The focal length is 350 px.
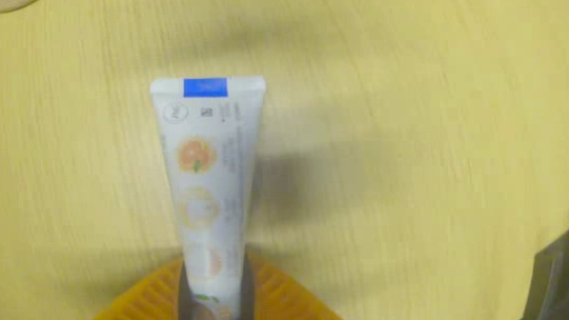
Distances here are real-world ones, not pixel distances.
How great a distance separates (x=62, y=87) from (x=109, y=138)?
0.043m

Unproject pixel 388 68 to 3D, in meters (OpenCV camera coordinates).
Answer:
(0.058, -0.053, 0.171)

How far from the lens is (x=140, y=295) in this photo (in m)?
0.110

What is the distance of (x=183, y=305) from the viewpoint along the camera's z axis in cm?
11.0

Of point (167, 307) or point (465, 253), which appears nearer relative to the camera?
point (167, 307)

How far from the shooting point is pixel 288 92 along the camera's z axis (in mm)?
162

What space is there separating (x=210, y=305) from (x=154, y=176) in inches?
2.87

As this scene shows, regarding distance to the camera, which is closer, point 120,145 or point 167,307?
point 167,307

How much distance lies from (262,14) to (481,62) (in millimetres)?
141

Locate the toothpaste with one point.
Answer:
(208, 180)

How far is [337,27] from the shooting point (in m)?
0.167

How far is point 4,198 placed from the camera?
136mm

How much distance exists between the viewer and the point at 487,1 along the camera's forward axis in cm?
18.5

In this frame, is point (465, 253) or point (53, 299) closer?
point (53, 299)

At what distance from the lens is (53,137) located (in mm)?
142

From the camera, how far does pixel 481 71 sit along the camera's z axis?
7.10 inches

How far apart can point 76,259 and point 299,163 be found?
127mm

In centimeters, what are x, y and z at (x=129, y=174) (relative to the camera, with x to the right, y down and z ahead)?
(-7.3, 0.9, 14.9)
